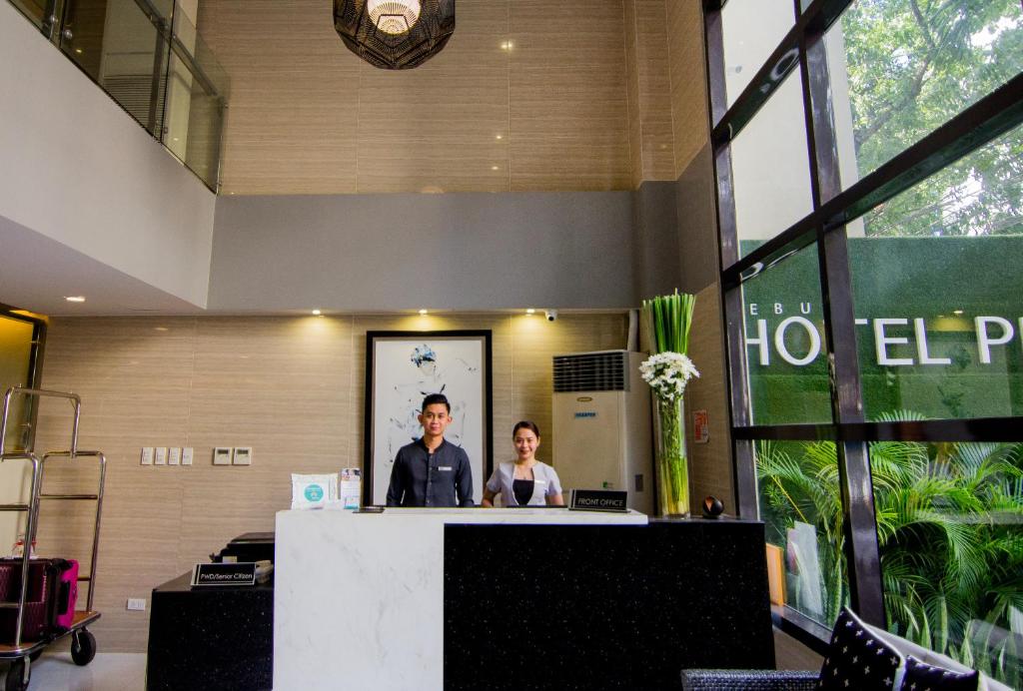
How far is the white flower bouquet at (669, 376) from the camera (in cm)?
272.7
